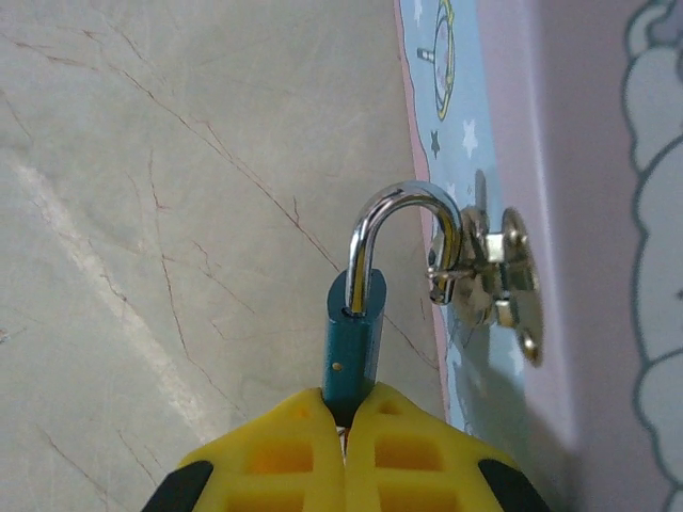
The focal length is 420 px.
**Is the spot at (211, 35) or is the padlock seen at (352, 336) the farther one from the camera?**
the spot at (211, 35)

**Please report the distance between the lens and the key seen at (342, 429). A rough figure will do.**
8 cm

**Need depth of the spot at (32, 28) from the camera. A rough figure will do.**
11 cm

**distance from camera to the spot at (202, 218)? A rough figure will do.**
12 cm

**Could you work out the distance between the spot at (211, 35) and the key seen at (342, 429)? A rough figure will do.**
11 cm

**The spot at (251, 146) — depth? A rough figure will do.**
12 cm

